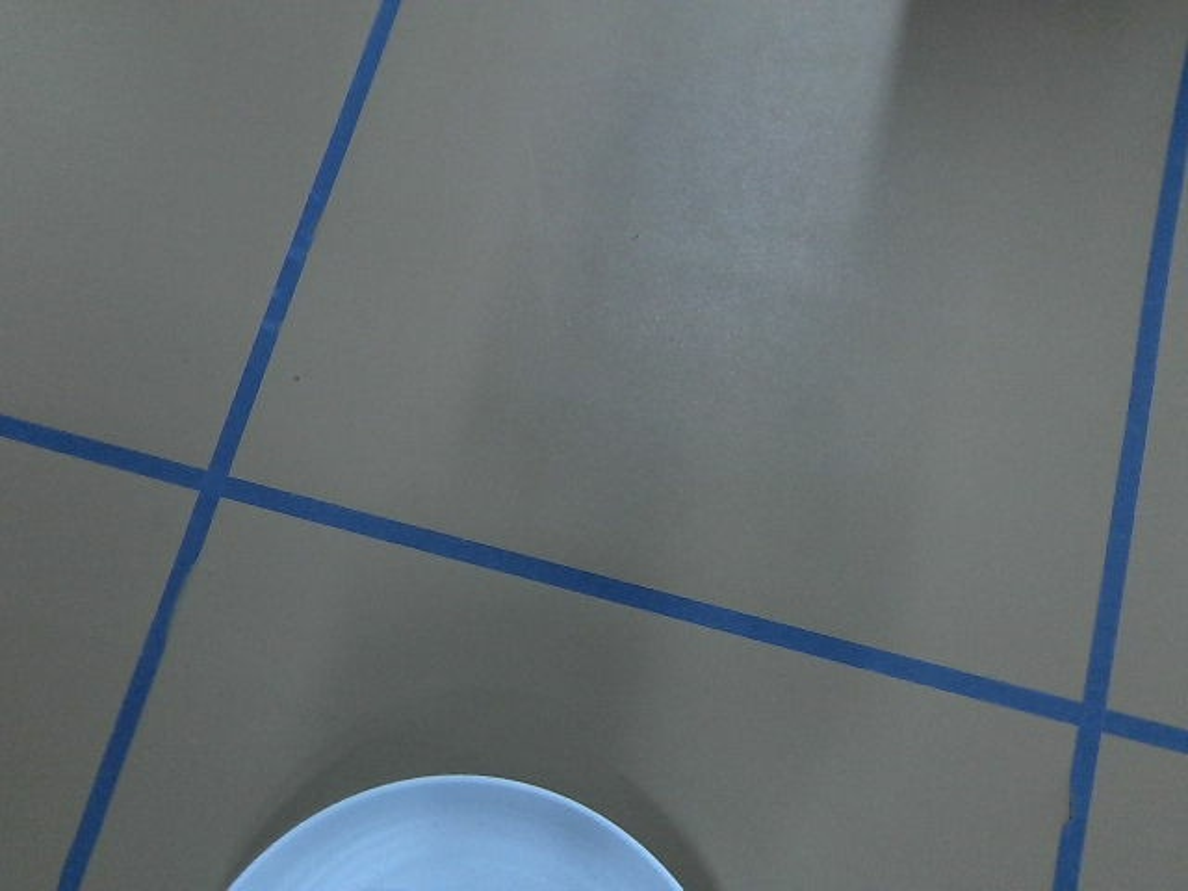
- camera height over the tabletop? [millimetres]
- The camera is at 386 millimetres.
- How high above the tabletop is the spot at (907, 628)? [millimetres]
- Its height is 0 millimetres.
